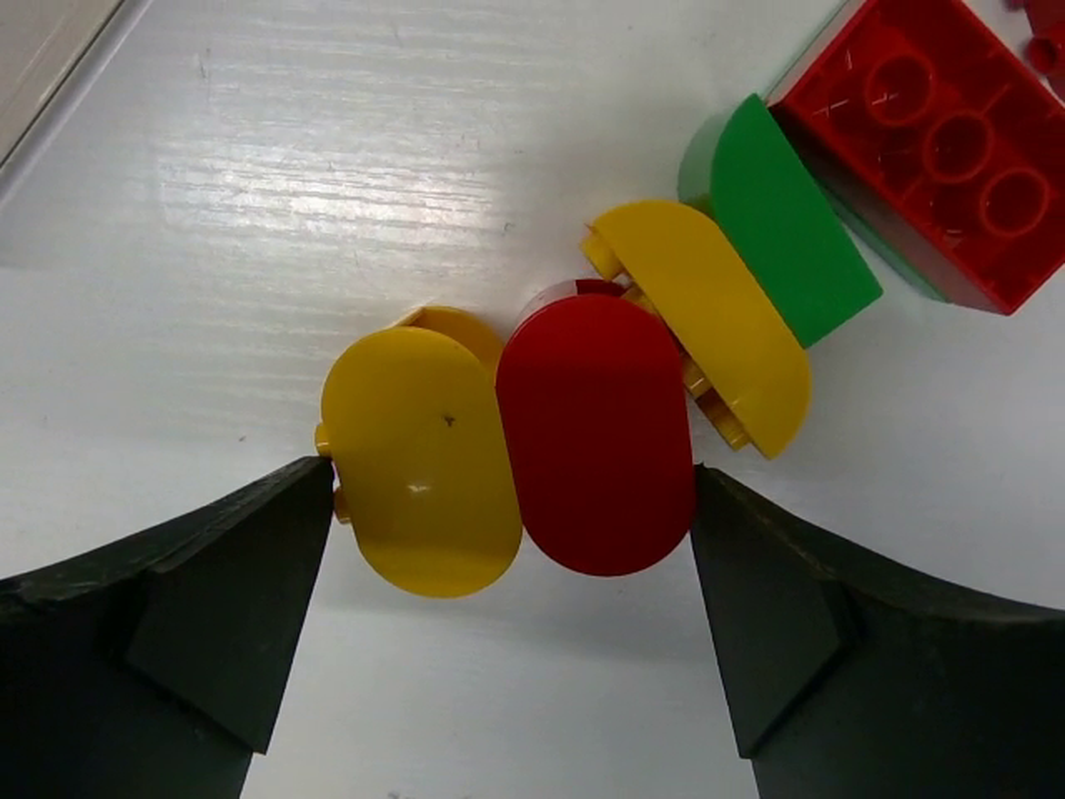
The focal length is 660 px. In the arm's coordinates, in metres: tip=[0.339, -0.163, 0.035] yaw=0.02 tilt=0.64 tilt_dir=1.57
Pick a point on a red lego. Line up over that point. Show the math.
Red lego: pixel (907, 107)
Going straight down, the gripper lands at: (505, 478)
Error right in the picture: about 0.077 m
Error up in the picture: about 0.076 m
Picture right, in the arm's axes = (cos(yaw), sin(yaw)) = (cos(0.02), sin(0.02)) = (1.000, 0.020)
Picture up, in the arm's axes = (-sin(yaw), cos(yaw)) = (-0.020, 1.000)
Move = error right * picture right + error up * picture up = 0.077 * (1.000, 0.020) + 0.076 * (-0.020, 1.000) = (0.075, 0.078) m
New position = tip + move = (0.339, -0.163) + (0.075, 0.078) = (0.414, -0.085) m
Length of the move = sqrt(0.075^2 + 0.078^2) = 0.108 m
Lined up before moving (within 0.02 m)? 0.108 >= 0.02, so no
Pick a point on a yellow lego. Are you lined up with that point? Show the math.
Yellow lego: pixel (749, 382)
Going straight down, the gripper lands at: (505, 478)
Error right in the picture: about 0.051 m
Error up in the picture: about 0.024 m
Picture right, in the arm's axes = (cos(yaw), sin(yaw)) = (cos(0.02), sin(0.02)) = (1.000, 0.020)
Picture up, in the arm's axes = (-sin(yaw), cos(yaw)) = (-0.020, 1.000)
Move = error right * picture right + error up * picture up = 0.051 * (1.000, 0.020) + 0.024 * (-0.020, 1.000) = (0.051, 0.025) m
New position = tip + move = (0.339, -0.163) + (0.051, 0.025) = (0.390, -0.138) m
Length of the move = sqrt(0.051^2 + 0.025^2) = 0.057 m
Lined up (within 0.02 m)? 0.057 >= 0.02, so no
